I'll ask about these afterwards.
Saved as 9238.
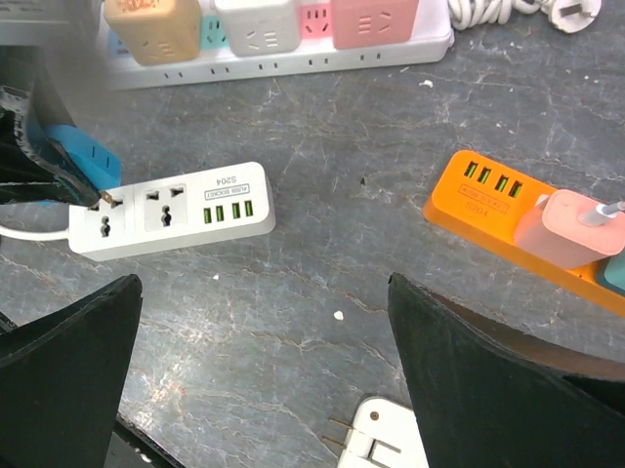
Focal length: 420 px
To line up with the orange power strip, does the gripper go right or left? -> Right.
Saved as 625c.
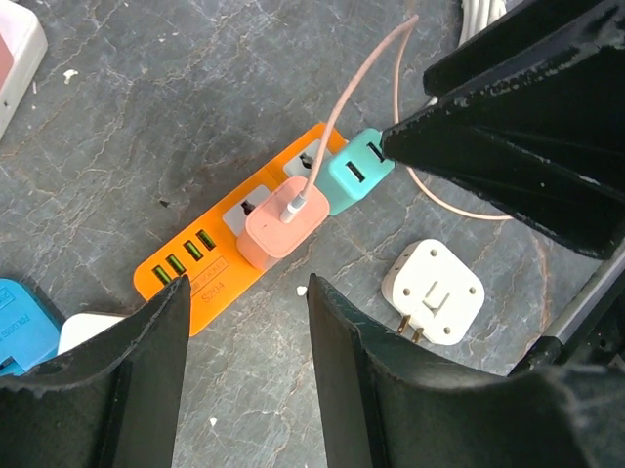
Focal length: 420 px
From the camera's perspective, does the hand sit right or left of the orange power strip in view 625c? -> Right.
